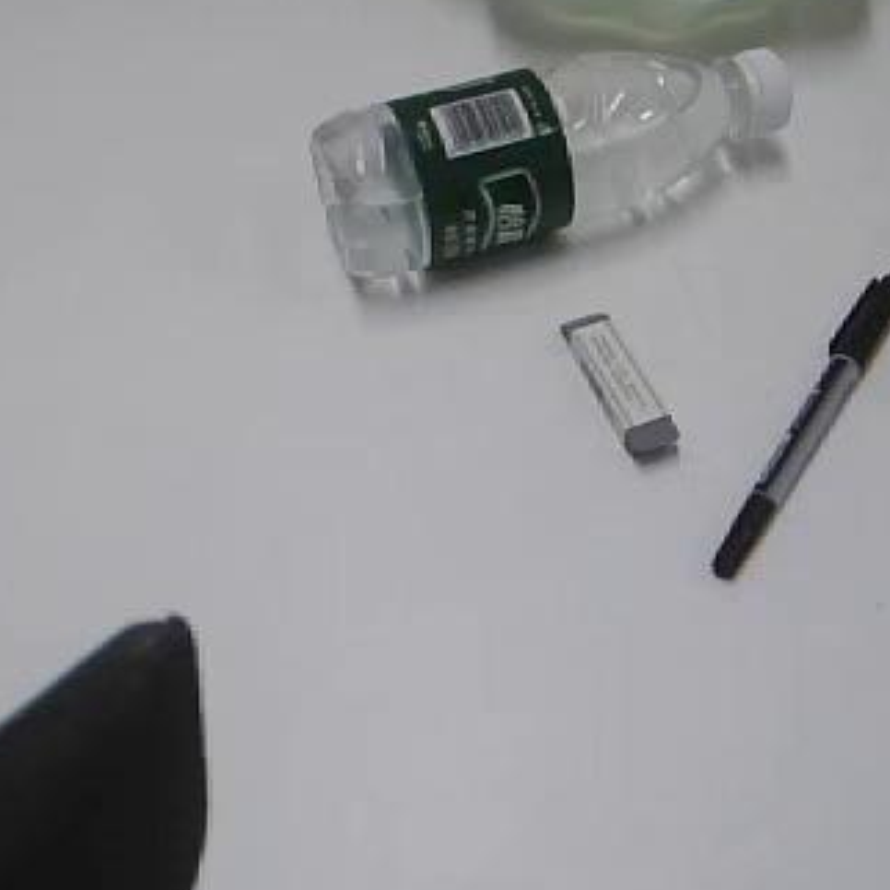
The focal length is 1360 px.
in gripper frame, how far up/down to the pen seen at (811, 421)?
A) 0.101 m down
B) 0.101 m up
A)
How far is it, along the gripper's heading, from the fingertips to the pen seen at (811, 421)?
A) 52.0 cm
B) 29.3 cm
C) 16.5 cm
B)
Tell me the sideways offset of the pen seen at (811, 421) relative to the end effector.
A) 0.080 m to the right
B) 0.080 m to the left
A)
